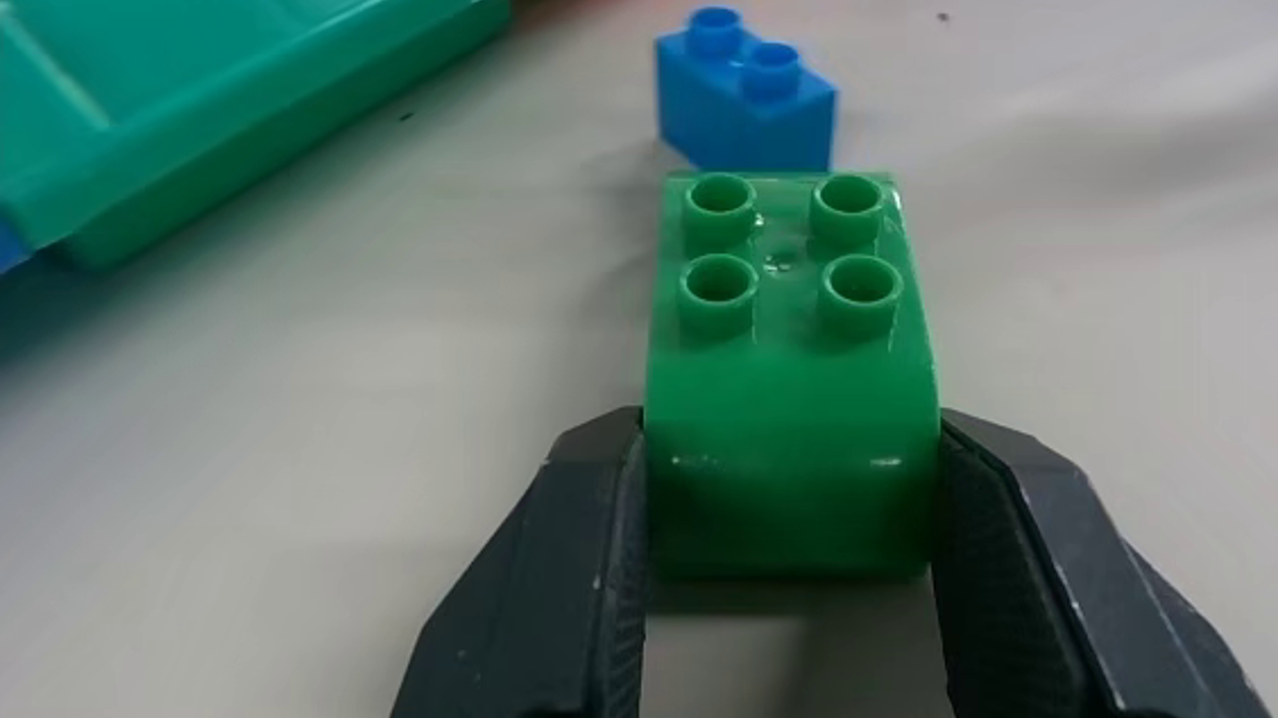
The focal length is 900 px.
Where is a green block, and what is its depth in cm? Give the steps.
Pixel: (789, 372)
Opposite edges: (646, 375), (936, 375)
Size in the image = 936 − 646 = 290 px
Physical size ≈ 3.2 cm
Distance from the camera = focal length × physical size ÷ size in the image = 900 × 3.2 ÷ 290 = 9.9 cm
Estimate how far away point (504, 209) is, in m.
0.153
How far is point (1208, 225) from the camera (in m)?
0.144
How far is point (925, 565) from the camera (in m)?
0.093
